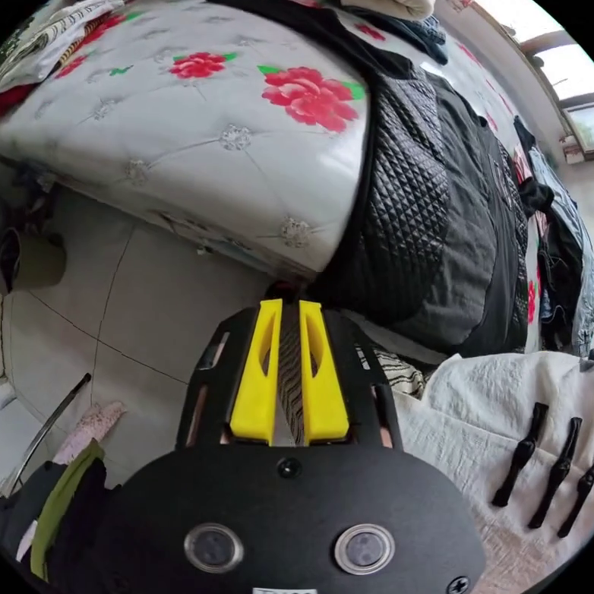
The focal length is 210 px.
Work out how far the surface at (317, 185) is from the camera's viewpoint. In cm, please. 20.5 cm
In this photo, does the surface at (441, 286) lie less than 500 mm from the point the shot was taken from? Yes
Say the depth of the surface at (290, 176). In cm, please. 19.6 cm
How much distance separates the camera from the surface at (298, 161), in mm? 197 mm
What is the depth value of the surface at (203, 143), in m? 0.171 m
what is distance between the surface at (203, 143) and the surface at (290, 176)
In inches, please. 3.8 in
